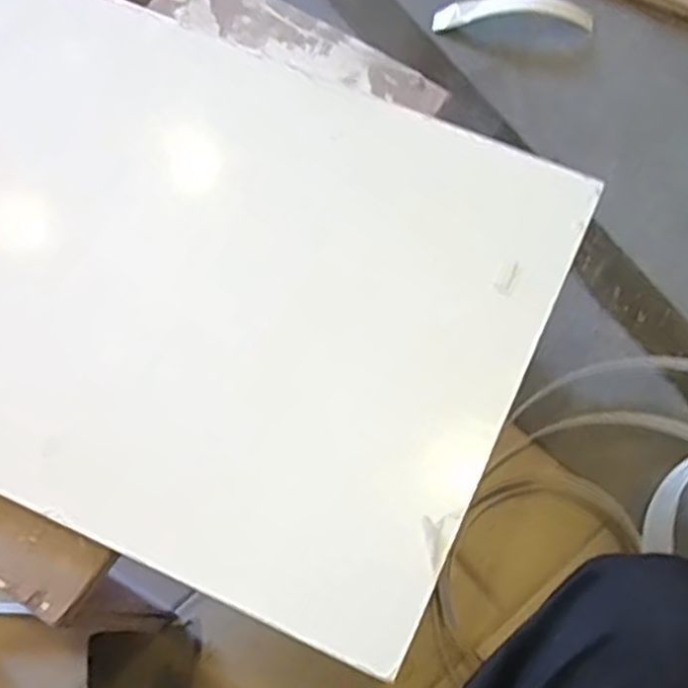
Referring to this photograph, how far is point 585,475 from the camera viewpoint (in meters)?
0.71

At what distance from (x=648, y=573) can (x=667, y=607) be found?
20 millimetres

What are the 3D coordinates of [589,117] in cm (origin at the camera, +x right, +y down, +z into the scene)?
(26.4, -24.1, 84.6)

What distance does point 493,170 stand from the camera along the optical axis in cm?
54.3

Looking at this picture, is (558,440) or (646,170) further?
(646,170)

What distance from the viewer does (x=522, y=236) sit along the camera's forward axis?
51.9 centimetres

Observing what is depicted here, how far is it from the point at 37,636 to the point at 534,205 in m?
0.56

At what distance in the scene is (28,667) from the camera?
0.69 m

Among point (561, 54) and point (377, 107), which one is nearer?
point (377, 107)

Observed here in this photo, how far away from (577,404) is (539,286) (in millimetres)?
264

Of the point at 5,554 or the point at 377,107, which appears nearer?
the point at 5,554

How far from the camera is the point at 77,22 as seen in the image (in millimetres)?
593

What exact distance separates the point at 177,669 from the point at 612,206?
620mm

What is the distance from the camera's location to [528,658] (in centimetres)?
39.6

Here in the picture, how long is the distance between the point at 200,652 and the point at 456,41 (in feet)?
2.25

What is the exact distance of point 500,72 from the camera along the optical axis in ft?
2.85

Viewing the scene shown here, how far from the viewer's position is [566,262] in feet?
1.67

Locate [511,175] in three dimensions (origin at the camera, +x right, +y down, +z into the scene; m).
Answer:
(0.115, -0.115, 0.539)

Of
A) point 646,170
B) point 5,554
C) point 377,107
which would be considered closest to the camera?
point 5,554

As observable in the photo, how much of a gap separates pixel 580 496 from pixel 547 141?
1.247 ft

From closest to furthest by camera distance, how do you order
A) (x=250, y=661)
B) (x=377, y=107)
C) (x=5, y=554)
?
1. (x=5, y=554)
2. (x=377, y=107)
3. (x=250, y=661)

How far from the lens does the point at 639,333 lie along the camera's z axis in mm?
771

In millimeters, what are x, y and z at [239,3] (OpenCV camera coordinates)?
(-79, -260, 624)
